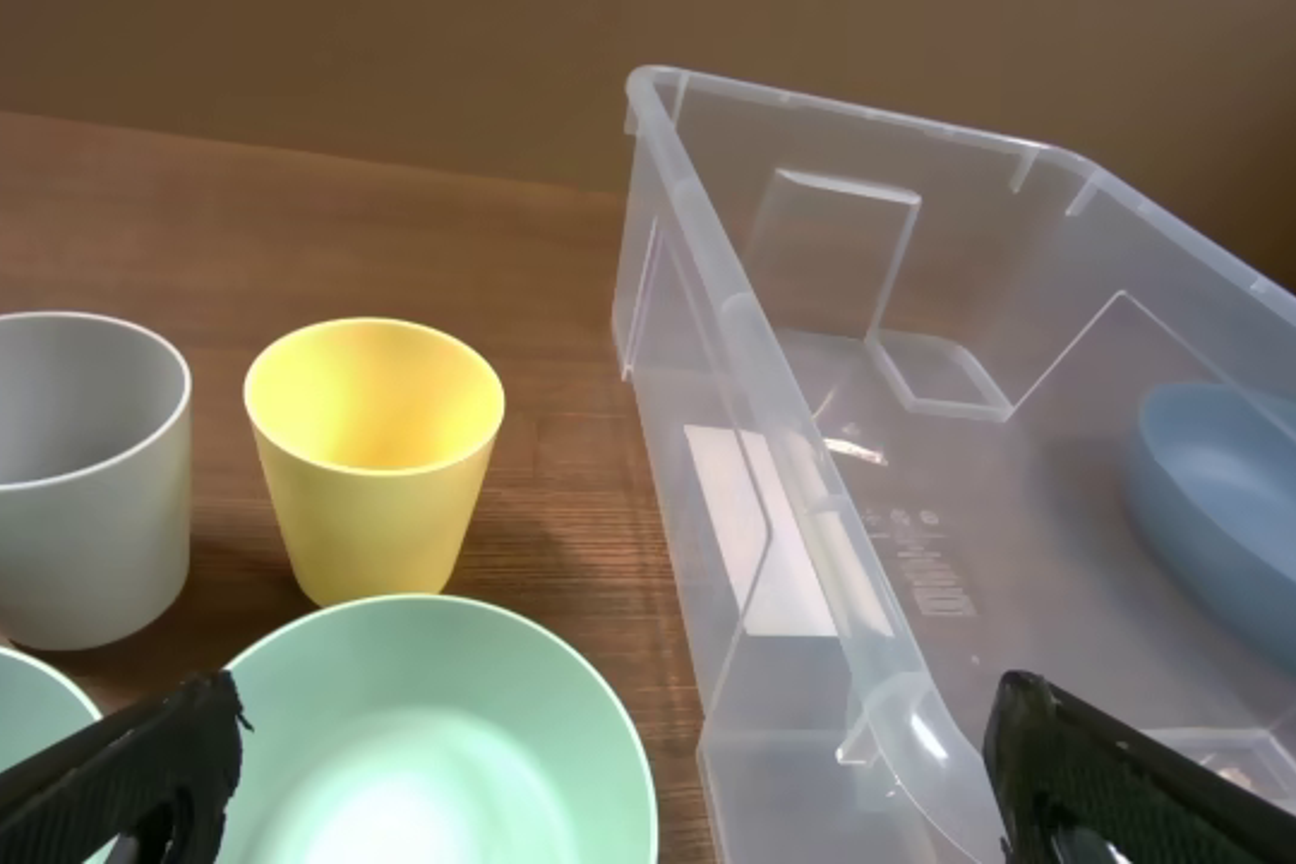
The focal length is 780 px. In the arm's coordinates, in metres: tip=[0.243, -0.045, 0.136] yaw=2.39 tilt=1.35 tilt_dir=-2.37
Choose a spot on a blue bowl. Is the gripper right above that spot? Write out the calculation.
Blue bowl: pixel (1266, 529)
Going straight down, the gripper lands: below the image
Error right in the image ≈ 0.303 m
Error up in the image ≈ 0.180 m
Image right, in the arm's axes = (cos(yaw), sin(yaw)) = (cos(2.39), sin(2.39)) = (-0.731, 0.683)
Image up, in the arm's axes = (-sin(yaw), cos(yaw)) = (-0.683, -0.731)
Move = error right * image right + error up * image up = 0.303 * (-0.731, 0.683) + 0.180 * (-0.683, -0.731) = (-0.344, 0.075) m
Goal = tip + move = (0.243, -0.045) + (-0.344, 0.075) = (-0.101, 0.030) m
Length of the move = sqrt((-0.344)^2 + 0.075^2) = 0.352 m
Lined up (within 0.02 m)? 0.352 >= 0.02, so no
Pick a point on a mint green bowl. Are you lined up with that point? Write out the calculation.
Mint green bowl: pixel (442, 752)
Going straight down, the gripper lands: below the image
Error right in the image ≈ -0.023 m
Error up in the image ≈ 0.073 m
Image right, in the arm's axes = (cos(yaw), sin(yaw)) = (cos(2.39), sin(2.39)) = (-0.731, 0.683)
Image up, in the arm's axes = (-sin(yaw), cos(yaw)) = (-0.683, -0.731)
Move = error right * image right + error up * image up = -0.023 * (-0.731, 0.683) + 0.073 * (-0.683, -0.731) = (-0.033, -0.069) m
Goal = tip + move = (0.243, -0.045) + (-0.033, -0.069) = (0.210, -0.114) m
Length of the move = sqrt((-0.033)^2 + (-0.069)^2) = 0.076 m
Lined up (within 0.02 m)? 0.076 >= 0.02, so no
